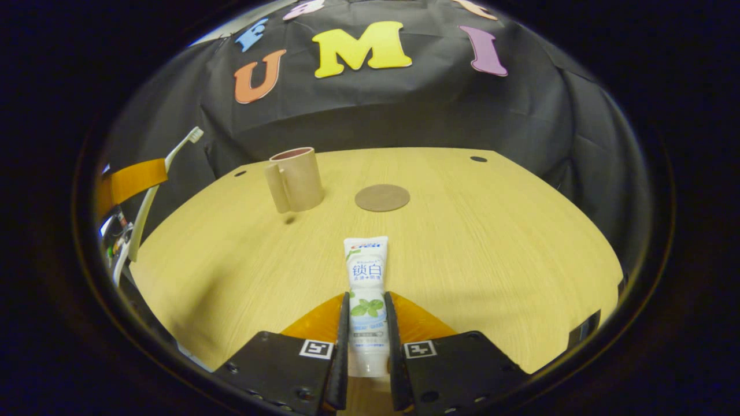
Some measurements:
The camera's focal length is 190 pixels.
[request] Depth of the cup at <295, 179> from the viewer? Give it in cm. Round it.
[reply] 27 cm
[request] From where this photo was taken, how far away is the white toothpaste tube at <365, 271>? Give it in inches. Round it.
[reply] 6 in
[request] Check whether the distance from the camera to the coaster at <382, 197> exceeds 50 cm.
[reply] no
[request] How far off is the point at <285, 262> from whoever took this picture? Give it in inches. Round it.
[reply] 8 in
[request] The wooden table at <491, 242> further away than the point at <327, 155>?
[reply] no
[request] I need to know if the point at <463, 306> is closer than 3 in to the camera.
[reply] no
